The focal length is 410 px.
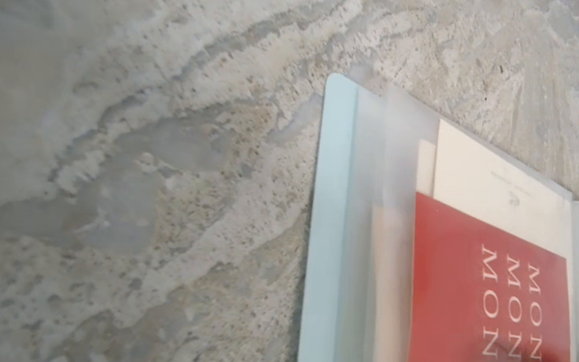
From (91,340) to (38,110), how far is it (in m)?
0.051

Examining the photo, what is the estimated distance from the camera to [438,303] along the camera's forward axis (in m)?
0.160

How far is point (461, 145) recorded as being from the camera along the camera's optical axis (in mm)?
197

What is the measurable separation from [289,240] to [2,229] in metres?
0.071

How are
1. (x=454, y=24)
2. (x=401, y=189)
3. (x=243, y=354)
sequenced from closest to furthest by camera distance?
(x=243, y=354), (x=401, y=189), (x=454, y=24)

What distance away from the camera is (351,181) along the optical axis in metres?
0.159

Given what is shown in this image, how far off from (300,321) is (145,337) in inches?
1.89

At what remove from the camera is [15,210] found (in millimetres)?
104

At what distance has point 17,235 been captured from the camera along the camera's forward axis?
104 mm

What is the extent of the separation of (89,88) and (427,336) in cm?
13.5

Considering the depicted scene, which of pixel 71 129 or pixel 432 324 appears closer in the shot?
pixel 71 129

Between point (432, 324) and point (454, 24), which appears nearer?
point (432, 324)

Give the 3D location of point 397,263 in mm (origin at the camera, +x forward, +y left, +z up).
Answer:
(165, -46, -32)

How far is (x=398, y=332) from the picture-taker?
0.520 feet

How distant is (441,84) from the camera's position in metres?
0.199

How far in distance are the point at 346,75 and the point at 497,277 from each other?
4.58 inches

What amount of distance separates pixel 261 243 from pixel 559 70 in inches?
11.55

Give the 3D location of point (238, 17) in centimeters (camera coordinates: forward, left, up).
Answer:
(13.9, 1.4, 4.8)

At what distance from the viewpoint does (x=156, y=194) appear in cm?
12.0

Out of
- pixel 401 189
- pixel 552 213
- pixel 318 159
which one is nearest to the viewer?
pixel 318 159

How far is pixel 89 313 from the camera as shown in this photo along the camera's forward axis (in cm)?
10.9

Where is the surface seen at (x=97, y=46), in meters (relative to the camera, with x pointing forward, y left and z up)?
(0.116, 0.045, 0.031)

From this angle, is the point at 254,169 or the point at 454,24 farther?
the point at 454,24
